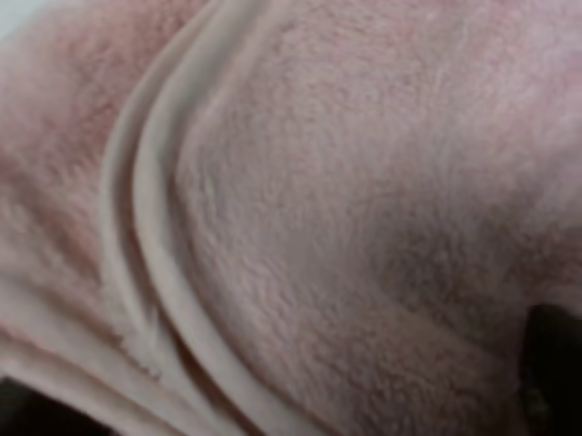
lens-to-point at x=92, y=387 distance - 9.3 cm
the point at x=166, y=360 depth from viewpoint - 9.5 cm
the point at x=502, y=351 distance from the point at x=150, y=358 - 6.3 cm
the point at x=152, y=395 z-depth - 9.5 cm
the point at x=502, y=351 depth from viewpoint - 10.1 cm
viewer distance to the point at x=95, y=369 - 9.6 cm
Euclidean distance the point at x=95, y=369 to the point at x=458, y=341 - 6.6 cm
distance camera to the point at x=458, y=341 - 10.4 cm
